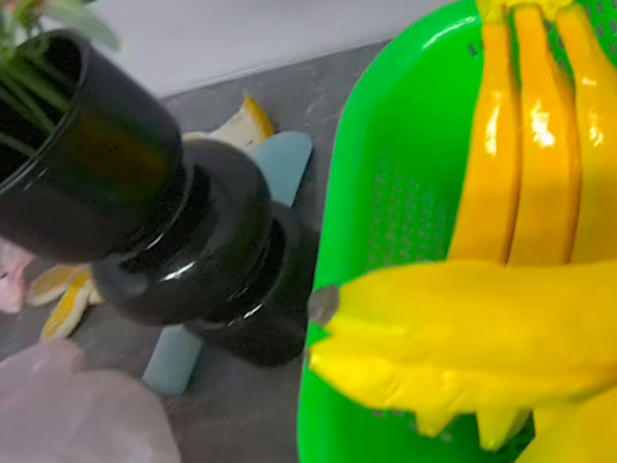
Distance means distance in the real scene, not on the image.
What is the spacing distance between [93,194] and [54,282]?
11.84 inches

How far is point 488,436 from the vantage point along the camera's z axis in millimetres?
273

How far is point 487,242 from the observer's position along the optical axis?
1.078ft

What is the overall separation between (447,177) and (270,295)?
4.73 inches

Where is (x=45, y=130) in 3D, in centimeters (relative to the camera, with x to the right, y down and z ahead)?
(-10.2, -3.8, 34.2)

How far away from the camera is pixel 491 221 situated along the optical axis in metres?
0.334

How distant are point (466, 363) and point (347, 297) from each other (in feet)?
0.141

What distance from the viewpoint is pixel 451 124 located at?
373mm

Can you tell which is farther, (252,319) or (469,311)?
(252,319)

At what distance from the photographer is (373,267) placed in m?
0.318

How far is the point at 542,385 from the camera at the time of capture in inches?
8.46

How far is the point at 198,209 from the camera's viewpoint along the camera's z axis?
37.6cm

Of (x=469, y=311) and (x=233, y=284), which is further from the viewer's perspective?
(x=233, y=284)

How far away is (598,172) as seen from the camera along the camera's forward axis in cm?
30.7

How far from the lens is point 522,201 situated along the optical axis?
0.328 m

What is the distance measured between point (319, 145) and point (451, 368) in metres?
0.328

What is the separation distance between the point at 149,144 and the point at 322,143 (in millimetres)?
197

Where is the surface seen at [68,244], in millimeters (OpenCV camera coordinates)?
(-98, 8, 349)

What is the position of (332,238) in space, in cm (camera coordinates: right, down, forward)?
(1.3, 0.3, 32.0)

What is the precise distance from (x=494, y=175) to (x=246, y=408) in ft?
0.700
